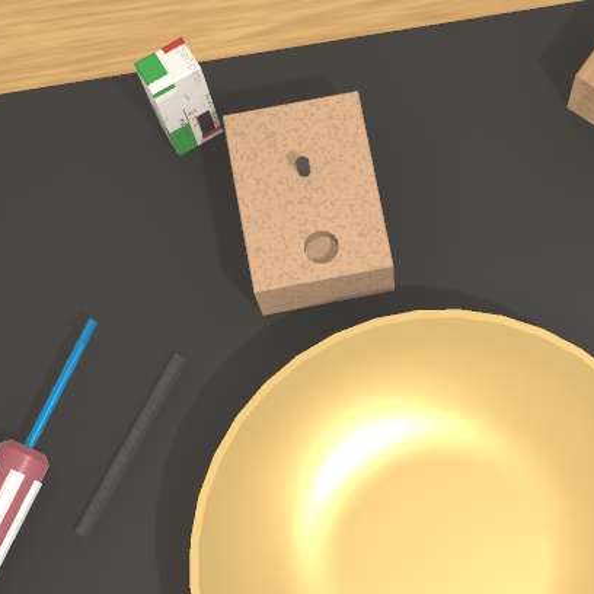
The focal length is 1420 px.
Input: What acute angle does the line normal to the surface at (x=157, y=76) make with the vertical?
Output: approx. 0 degrees
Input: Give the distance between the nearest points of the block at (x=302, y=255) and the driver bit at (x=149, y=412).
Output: approx. 1.3 inches
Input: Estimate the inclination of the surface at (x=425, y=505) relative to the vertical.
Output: approx. 90 degrees
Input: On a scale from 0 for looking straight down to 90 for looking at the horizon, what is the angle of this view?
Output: approx. 16 degrees
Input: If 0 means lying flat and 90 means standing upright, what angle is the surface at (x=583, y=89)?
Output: approx. 89 degrees
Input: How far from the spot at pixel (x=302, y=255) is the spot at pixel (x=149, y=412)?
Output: approx. 3.4 inches
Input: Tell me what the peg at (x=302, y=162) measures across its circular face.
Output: approx. 0.2 inches
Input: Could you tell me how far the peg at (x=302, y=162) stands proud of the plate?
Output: approx. 0.4 inches
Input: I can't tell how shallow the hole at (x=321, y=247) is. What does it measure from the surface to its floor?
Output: approx. 0.3 inches
